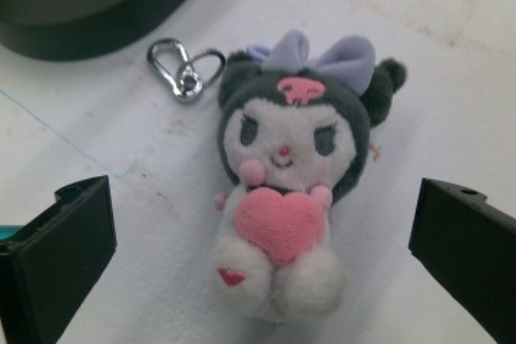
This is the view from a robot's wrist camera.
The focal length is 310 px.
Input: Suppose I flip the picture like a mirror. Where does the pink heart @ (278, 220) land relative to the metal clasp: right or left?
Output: left
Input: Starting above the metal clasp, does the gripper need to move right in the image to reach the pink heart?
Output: yes
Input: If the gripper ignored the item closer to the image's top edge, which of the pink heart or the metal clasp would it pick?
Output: the pink heart
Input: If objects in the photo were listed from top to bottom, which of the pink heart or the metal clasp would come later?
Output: the pink heart
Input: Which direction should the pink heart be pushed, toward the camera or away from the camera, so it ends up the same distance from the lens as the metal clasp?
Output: away from the camera
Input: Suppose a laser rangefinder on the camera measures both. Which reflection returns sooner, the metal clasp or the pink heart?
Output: the pink heart
